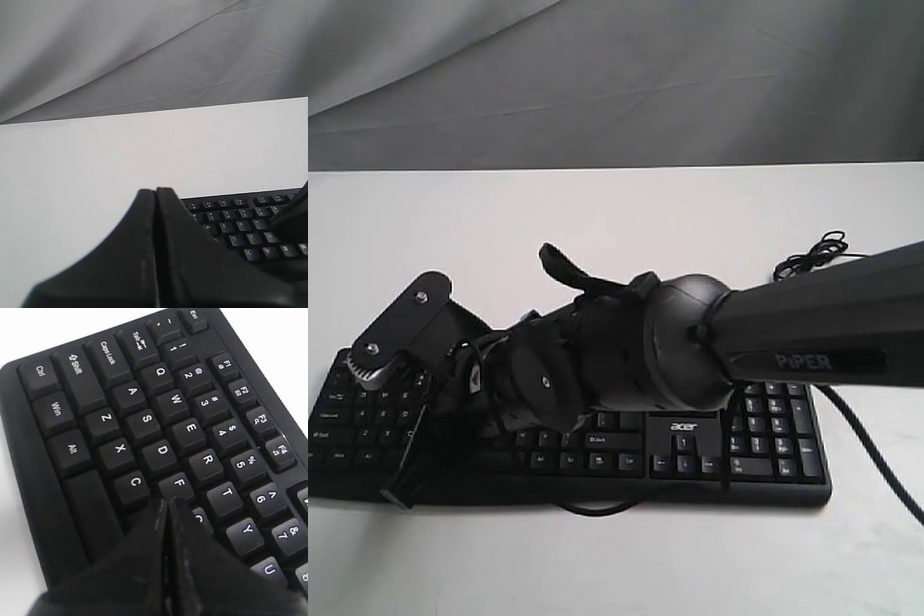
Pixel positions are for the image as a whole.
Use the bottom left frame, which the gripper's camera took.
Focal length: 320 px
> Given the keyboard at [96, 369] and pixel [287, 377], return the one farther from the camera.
pixel [287, 377]
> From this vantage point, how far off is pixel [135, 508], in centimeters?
15.1
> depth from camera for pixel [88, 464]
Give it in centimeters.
15.7
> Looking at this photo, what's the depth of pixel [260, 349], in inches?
8.2
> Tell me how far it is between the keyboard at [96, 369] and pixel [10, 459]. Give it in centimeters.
6.8
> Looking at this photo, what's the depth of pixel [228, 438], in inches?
6.4
